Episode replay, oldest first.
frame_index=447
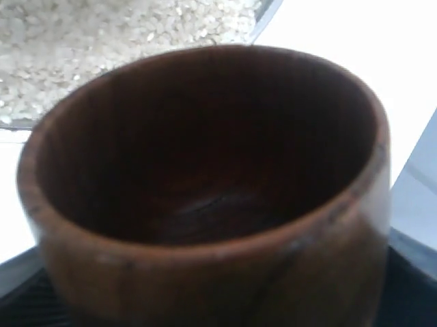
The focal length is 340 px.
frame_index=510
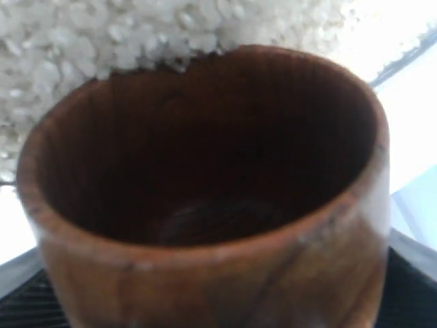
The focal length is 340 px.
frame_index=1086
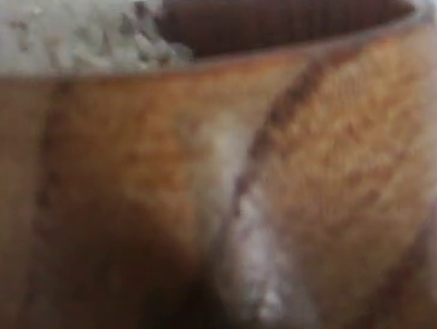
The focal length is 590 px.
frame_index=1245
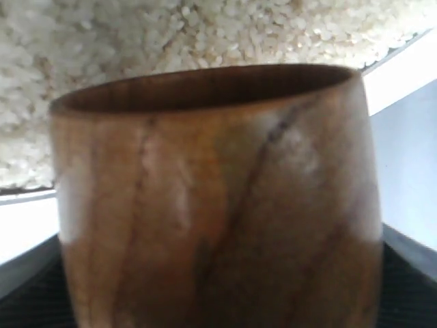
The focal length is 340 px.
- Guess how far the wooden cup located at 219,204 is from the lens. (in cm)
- About 5.9 cm.
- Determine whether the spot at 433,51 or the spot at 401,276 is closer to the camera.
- The spot at 401,276, I think.
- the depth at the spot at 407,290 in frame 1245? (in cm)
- That's 7.6 cm.
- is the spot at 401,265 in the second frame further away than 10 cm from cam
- No.
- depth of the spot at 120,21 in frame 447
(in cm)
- That's 14.4 cm.
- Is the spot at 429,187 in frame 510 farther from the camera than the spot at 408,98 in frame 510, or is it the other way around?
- It's the spot at 429,187 in frame 510.
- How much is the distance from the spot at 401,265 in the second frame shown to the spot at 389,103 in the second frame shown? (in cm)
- Close to 17.2 cm.
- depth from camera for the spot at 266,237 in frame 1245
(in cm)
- It's about 6.2 cm away.
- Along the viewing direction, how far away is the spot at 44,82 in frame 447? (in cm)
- 14.3 cm from the camera.
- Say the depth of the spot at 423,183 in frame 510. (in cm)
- Looks like 55.7 cm.
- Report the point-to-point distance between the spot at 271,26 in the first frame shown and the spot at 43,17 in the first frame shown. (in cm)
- I'd say 13.8 cm.
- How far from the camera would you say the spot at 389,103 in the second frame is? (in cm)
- Roughly 22.0 cm.
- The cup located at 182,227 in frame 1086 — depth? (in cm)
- 5.9 cm from the camera.
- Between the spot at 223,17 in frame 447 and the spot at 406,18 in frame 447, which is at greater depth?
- I'd go with the spot at 406,18 in frame 447.
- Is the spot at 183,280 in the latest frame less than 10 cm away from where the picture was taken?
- Yes.
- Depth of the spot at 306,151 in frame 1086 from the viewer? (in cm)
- About 6.2 cm from the camera.
